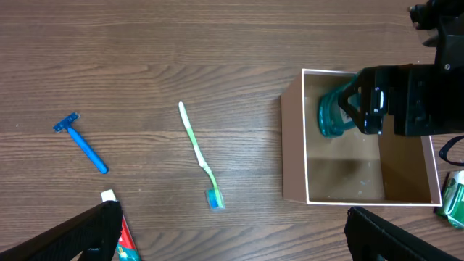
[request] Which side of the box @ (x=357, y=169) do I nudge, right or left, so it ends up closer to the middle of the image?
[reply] right
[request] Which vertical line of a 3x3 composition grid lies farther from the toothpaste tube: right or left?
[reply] right
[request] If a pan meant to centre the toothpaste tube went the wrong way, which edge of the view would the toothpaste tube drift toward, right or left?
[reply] left
